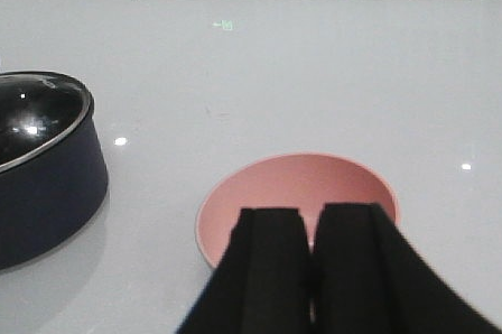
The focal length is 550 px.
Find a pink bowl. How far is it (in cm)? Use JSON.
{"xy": [305, 182], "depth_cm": 42.9}
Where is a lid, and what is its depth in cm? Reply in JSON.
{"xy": [30, 110], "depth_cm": 46.0}
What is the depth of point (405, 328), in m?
0.078
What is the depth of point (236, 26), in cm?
83.7
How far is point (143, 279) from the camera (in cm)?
40.8
